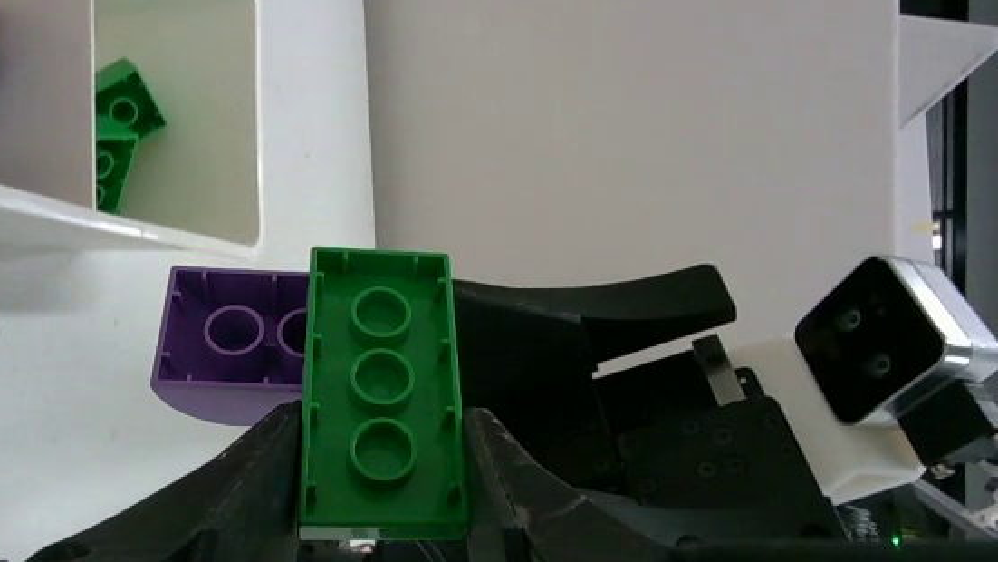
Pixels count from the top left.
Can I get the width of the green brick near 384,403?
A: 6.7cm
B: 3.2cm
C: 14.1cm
B

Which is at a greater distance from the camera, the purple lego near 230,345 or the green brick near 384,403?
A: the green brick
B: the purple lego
B

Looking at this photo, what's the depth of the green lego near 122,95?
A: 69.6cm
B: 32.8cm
B

